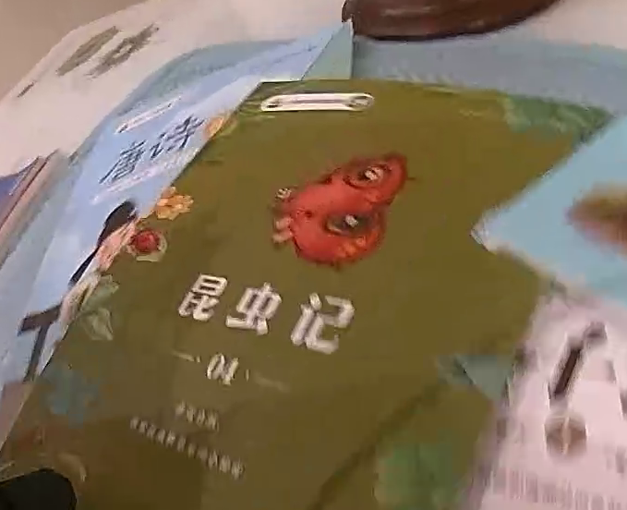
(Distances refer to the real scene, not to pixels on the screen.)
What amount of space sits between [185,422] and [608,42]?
0.254 m

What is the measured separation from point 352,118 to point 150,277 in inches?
3.84

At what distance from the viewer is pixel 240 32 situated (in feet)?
1.336

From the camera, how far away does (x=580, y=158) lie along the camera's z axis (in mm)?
180

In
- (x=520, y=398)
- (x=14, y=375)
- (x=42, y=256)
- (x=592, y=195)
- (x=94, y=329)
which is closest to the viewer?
(x=520, y=398)

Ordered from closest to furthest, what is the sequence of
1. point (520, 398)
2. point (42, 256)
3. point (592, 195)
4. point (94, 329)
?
point (520, 398)
point (592, 195)
point (94, 329)
point (42, 256)

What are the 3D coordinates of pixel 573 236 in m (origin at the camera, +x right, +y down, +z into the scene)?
(0.075, -0.008, 0.157)

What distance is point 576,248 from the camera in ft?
0.502

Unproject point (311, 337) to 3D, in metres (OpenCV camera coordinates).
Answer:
(-0.001, 0.023, 0.163)

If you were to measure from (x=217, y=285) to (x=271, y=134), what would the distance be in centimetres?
8.0

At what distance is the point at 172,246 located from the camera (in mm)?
216

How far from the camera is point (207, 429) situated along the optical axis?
15.7 centimetres

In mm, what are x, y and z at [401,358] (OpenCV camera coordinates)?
(23, 27, 149)

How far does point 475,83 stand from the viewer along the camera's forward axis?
24.7 cm

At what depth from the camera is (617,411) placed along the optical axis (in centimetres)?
12.1

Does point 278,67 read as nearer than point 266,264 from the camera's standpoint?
No

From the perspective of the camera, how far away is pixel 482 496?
0.405 ft

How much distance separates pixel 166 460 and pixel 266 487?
0.035 metres

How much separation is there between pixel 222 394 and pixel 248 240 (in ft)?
0.192

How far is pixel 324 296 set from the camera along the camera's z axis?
0.171 meters

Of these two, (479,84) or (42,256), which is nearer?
(479,84)

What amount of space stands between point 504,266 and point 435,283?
20mm

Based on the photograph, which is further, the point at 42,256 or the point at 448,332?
the point at 42,256
